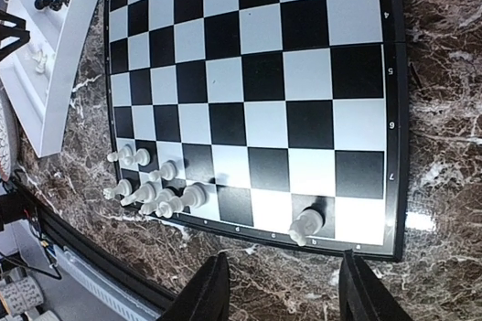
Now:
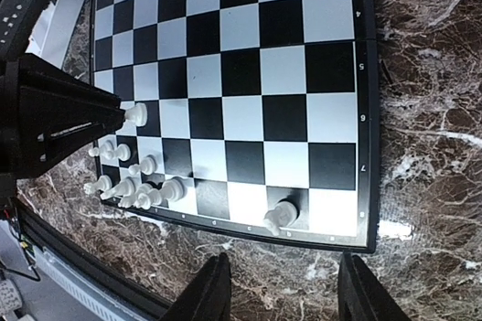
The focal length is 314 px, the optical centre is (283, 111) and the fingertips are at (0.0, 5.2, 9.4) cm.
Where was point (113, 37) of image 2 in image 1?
[129, 39]
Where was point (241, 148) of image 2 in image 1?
[265, 155]
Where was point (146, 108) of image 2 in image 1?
[165, 112]
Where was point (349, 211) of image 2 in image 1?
[376, 220]
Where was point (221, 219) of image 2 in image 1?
[245, 226]
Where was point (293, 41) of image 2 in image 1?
[317, 44]
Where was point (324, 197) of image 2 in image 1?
[350, 205]
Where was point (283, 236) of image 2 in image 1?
[308, 244]
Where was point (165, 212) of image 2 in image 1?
[186, 218]
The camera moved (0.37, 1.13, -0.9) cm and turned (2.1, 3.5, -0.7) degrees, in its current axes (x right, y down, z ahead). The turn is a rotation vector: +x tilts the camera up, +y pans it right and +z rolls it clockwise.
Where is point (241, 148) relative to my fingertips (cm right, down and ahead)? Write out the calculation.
Match in image 1: (265, 155)
Lens distortion: small
With the camera's turn undone = (265, 155) rotated by (-2.1, -3.5, 0.7) degrees = (245, 167)
Parallax in y = 167 - 148 = 19 px
Pixels from centre = 167 - 111 = 56 px
Depth = (focal length · move down - pixels from centre · move ahead) / parallax = (314 · 1.13 - 56 · (-0.9)) / 19 = (354.82 - (-50.4)) / 19 = 405.22 / 19 = 21.3 cm
Right of the camera = (x - centre x) · depth / focal length = (241 - 283) · 21.3 / 314 = -2.8 cm
Down from the camera = (y - centre y) · depth / focal length = (148 - 111) · 21.3 / 314 = 2.5 cm
Offset = (right, down, depth) - fingertips = (-2.8, 2.5, 21.3) - (0.0, 5.2, 9.4) = (-2.8, -2.7, 11.9) cm
If I closed now, would that point be between the fingertips? no
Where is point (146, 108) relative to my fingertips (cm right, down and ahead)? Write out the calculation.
Match in image 1: (165, 112)
Lens distortion: small
With the camera's turn undone = (165, 112) rotated by (-2.1, -3.5, 0.7) degrees = (142, 122)
Parallax in y = 122 - 108 = 14 px
Pixels from centre = 122 - 111 = 11 px
Depth = (focal length · move down - pixels from centre · move ahead) / parallax = (314 · 1.13 - 11 · (-0.9)) / 14 = (354.82 - (-9.9)) / 14 = 364.72 / 14 = 26.1 cm
Right of the camera ≈ -12.1 cm
Down from the camera ≈ -0.2 cm
Offset = (right, down, depth) - fingertips = (-12.1, -0.2, 26.1) - (0.0, 5.2, 9.4) = (-12.1, -5.4, 16.7) cm
If I closed now, would that point be between the fingertips? no
